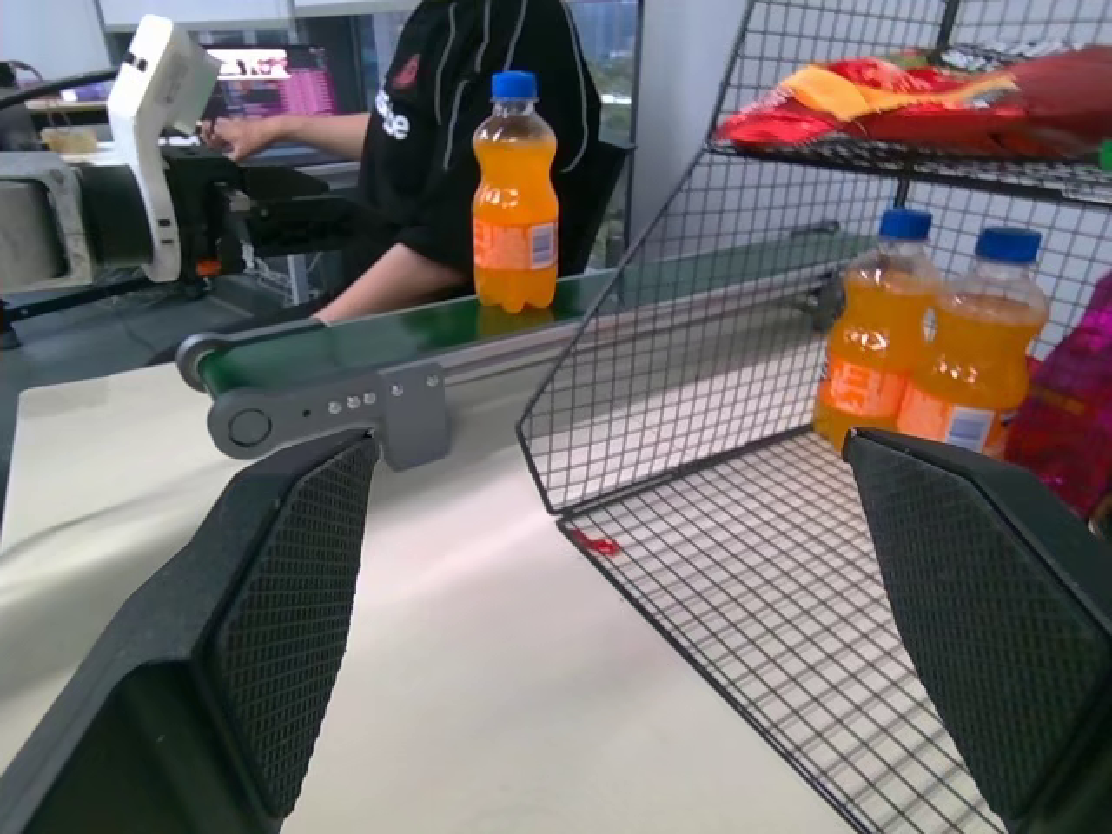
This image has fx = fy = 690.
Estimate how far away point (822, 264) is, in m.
0.66
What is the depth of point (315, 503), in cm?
7.8
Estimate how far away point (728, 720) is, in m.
0.28
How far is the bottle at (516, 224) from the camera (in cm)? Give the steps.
True size ≈ 16.7 cm
Endpoints: (516, 72), (516, 311)
Size in pixels = 311 − 72 = 239 px
Distance = focal length × true size / size in pixels = 690 × 16.7 / 239 = 48.2 cm
